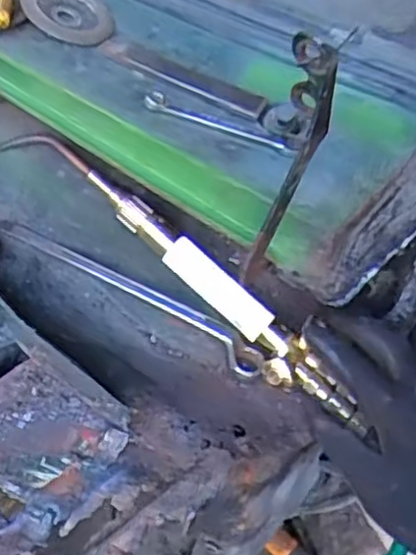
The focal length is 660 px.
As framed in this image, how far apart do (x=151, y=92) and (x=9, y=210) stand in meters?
0.155

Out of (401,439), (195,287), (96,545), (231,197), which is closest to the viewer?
(96,545)

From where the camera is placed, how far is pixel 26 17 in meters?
0.526

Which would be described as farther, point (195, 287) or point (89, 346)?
point (195, 287)

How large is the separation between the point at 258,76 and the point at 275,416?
0.280m

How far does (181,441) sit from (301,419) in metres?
0.129

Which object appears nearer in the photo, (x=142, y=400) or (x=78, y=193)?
(x=142, y=400)

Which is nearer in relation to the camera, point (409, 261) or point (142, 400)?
point (142, 400)

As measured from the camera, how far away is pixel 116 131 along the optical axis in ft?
1.649

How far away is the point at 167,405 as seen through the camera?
0.446 metres

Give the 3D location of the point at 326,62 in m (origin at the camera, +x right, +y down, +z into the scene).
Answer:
(0.064, -0.118, 0.367)

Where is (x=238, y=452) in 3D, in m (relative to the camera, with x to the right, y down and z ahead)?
(0.019, 0.113, 0.437)

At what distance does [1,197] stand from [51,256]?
75 mm

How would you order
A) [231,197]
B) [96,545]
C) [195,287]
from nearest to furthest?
1. [96,545]
2. [231,197]
3. [195,287]

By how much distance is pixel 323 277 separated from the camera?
487mm

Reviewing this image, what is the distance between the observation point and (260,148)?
51.8cm

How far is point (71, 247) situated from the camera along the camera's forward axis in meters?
0.541

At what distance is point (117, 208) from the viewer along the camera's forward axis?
56.5cm

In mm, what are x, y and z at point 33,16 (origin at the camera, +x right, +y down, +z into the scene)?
(-144, -217, 530)

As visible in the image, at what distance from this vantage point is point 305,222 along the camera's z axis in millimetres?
479

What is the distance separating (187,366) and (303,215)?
14.7 centimetres

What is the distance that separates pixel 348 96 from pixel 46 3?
26.9 centimetres

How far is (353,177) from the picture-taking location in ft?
1.711
